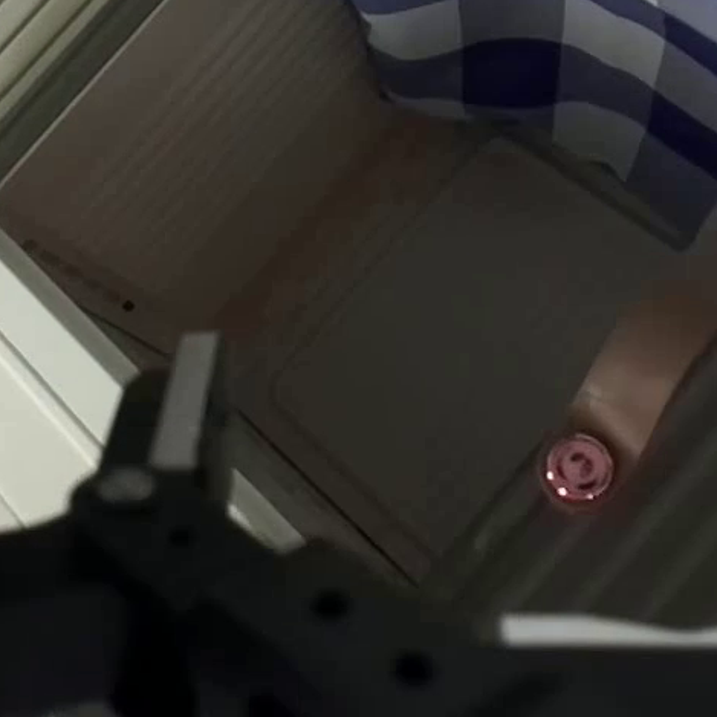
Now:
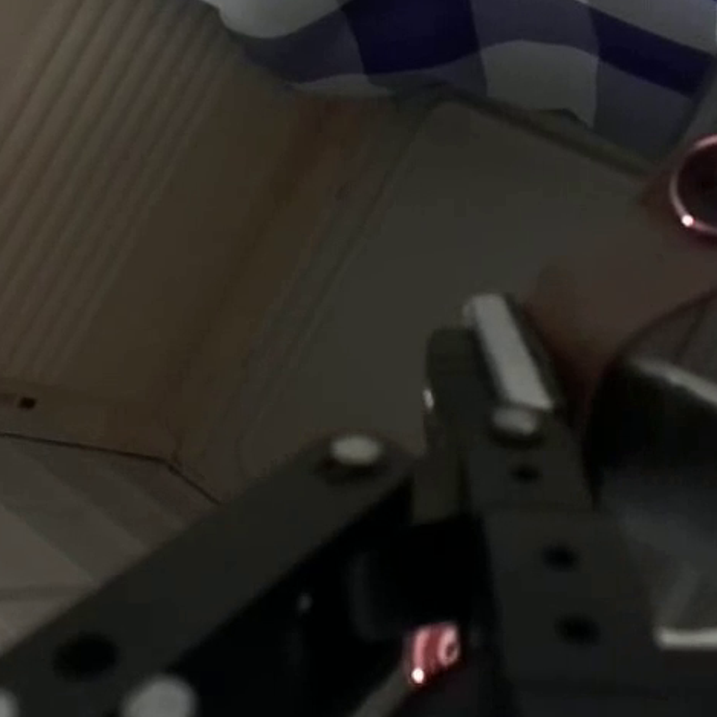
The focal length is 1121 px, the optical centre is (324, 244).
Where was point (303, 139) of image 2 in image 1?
[379, 142]
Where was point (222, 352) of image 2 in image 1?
[275, 301]
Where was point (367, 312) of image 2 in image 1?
[402, 293]
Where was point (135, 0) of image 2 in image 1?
[299, 12]
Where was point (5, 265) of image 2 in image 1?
[154, 190]
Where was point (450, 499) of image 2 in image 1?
on the gripper
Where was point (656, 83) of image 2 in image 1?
[686, 157]
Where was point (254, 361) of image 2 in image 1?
[299, 314]
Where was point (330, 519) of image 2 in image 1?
on the gripper
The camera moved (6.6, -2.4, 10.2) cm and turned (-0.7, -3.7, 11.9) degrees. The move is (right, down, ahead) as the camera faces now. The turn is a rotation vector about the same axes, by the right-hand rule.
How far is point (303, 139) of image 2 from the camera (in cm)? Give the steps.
Same point in image 1: (379, 142)
Lens distortion: small
Corrected for the turn = (379, 142) rotated by (0.7, 3.7, -11.9) degrees = (428, 111)
Parallax in x = 428 - 303 = 125 px
Pixels from centre = 428 - 324 = 104 px
Depth = (focal length × move right - pixels from centre × move ahead) / parallax = (1121 × 6.6 - 104 × 10.2) / 125 = (7398.6 - 1060.8) / 125 = 6337.8 / 125 = 50.7 cm
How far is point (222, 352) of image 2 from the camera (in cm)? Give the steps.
Same point in image 1: (275, 301)
Lens distortion: small
Corrected for the turn = (275, 301) rotated by (0.7, 3.7, -11.9) degrees = (358, 289)
Parallax in x = 358 - 222 = 136 px
Pixels from centre = 358 - 324 = 34 px
Depth = (focal length × move right - pixels from centre × move ahead) / parallax = (1121 × 6.6 - 34 × 10.2) / 136 = (7398.6 - 346.8) / 136 = 7051.8 / 136 = 51.9 cm
